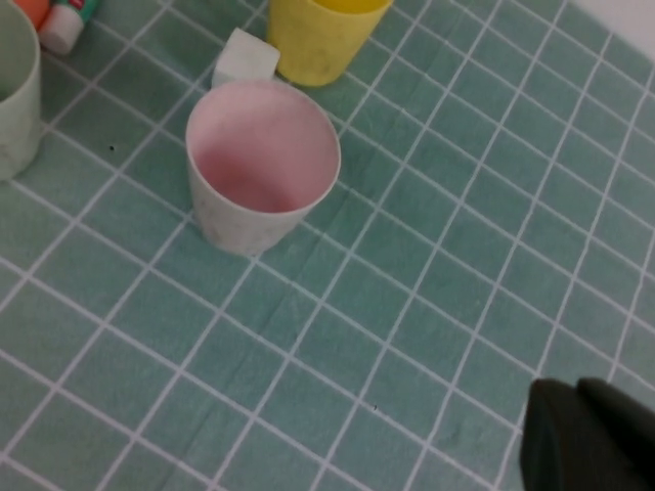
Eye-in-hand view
Does the gap between the lens and the spot at (302, 360) exceed 20 centimetres?
Yes.
depth of the spot at (336, 16)
Answer in cm. Use a full sentence.
The spot at (336, 16) appears at a camera distance of 36.0 centimetres.
Could you tell me how far apart the spot at (604, 456) and the spot at (234, 360) really are? Answer in cm. Use a full sentence.
The distance from the spot at (604, 456) to the spot at (234, 360) is 29.4 centimetres.
I'd like to know the distance between the spot at (148, 357) and the spot at (396, 186). Answer in cm. Use a full sentence.
The distance from the spot at (148, 357) to the spot at (396, 186) is 20.6 centimetres.
